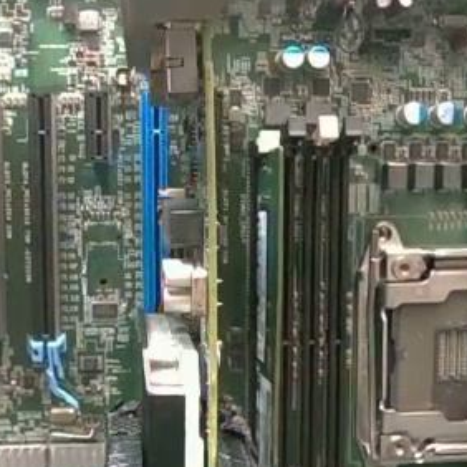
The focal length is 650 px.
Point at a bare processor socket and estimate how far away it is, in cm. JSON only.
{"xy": [449, 351], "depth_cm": 25.2}
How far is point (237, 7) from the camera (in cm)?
24.0
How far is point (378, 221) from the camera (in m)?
0.248
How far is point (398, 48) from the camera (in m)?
0.243
